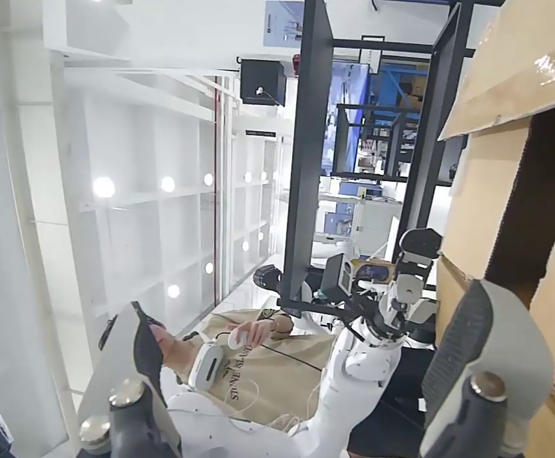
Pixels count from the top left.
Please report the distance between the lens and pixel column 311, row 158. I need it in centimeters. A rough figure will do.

95

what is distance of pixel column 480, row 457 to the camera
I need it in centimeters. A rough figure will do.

5

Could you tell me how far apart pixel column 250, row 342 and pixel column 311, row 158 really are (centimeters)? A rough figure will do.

60

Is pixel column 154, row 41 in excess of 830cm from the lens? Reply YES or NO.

NO

